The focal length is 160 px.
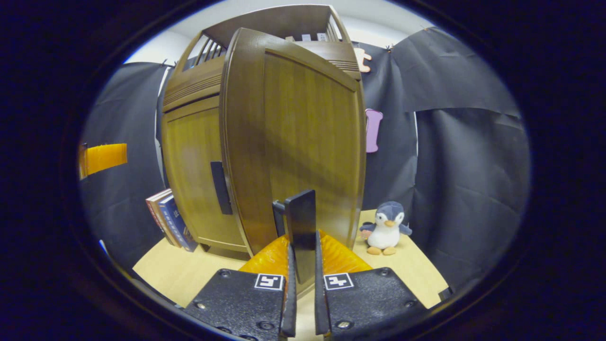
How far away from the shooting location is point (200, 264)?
0.36 m

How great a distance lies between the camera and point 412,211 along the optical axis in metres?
0.91

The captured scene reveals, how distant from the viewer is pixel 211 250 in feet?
1.52

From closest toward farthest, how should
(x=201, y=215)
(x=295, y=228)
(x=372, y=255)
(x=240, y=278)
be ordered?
(x=240, y=278) < (x=295, y=228) < (x=201, y=215) < (x=372, y=255)

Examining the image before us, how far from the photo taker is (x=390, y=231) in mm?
434

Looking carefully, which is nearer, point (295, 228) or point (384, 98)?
point (295, 228)

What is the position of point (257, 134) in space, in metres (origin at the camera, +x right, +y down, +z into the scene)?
(-0.041, -0.040, 0.124)

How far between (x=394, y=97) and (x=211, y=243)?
1.39 metres

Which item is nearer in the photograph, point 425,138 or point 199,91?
point 199,91

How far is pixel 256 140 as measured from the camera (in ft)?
0.41

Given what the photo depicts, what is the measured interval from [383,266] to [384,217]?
0.677ft

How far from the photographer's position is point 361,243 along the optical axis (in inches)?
21.37

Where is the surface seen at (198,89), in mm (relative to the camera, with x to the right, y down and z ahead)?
(-279, -253, 267)

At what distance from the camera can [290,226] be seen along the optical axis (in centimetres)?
10.9

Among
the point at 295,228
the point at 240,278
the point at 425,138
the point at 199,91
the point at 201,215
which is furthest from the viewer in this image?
the point at 425,138

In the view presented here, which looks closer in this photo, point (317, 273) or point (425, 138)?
point (317, 273)

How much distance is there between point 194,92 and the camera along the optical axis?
26.8 cm

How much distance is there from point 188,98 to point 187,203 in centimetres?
34.4

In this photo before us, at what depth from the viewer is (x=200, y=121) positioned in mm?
283

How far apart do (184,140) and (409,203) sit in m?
1.35

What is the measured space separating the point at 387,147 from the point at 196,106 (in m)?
1.09

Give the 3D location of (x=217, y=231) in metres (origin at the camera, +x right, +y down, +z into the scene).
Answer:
(-0.259, 0.196, 0.371)

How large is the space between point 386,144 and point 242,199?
1.07 m
